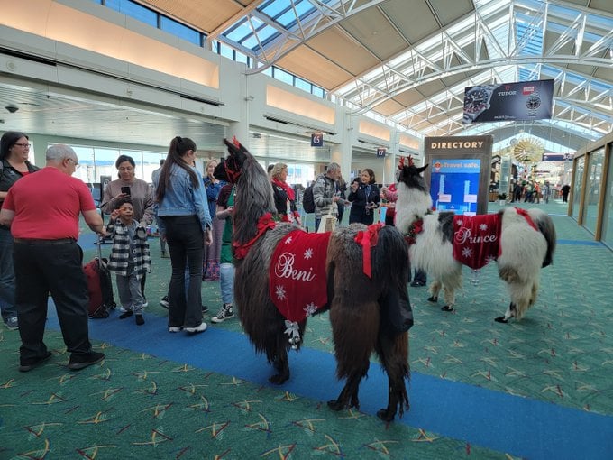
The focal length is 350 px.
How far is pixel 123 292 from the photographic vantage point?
11.0 feet

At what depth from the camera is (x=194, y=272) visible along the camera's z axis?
9.59 ft

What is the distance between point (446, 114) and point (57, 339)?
2929 cm

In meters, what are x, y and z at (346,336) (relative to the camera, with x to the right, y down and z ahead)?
(0.21, 0.55, 1.78)

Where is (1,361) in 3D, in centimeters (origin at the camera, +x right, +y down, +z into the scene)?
(-222, 95, 252)

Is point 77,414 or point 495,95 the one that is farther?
point 495,95

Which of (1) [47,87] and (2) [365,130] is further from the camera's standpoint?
(2) [365,130]

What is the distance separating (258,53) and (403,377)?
1299cm

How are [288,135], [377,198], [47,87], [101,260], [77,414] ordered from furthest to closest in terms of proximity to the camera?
1. [288,135]
2. [47,87]
3. [377,198]
4. [101,260]
5. [77,414]

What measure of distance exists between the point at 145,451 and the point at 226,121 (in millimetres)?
10582

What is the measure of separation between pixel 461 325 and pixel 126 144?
20.5 m

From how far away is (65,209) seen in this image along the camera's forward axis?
226 centimetres

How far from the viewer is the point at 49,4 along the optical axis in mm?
6500

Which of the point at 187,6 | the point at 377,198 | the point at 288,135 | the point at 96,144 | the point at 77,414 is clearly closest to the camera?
the point at 77,414

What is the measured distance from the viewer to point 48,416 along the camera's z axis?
1952 millimetres

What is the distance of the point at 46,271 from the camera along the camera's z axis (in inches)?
89.0

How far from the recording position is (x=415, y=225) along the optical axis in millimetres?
3564

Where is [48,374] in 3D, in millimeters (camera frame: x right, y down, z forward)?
(-1766, 989, 2365)

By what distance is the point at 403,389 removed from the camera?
6.25ft

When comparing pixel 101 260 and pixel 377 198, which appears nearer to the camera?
pixel 101 260

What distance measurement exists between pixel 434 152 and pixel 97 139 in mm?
18023

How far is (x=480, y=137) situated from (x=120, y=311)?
17.5ft

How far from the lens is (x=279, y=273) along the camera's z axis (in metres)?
1.98
